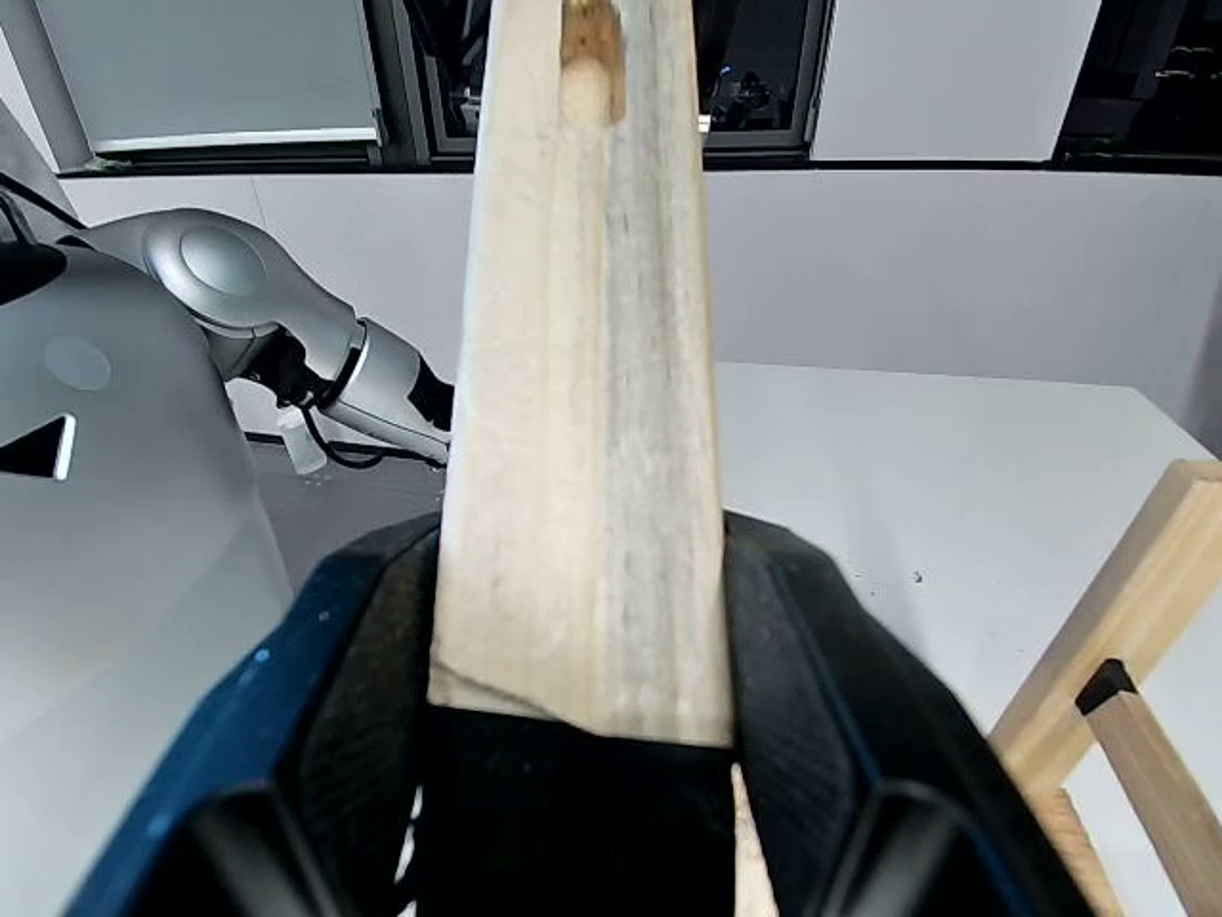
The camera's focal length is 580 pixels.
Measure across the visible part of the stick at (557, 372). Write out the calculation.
True size ≈ 3.7 cm
Edges: (461, 372), (711, 372)
Size in the image = 711 - 461 = 250 px
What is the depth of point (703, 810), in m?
0.070
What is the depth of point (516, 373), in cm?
8.6
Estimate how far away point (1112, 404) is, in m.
0.752
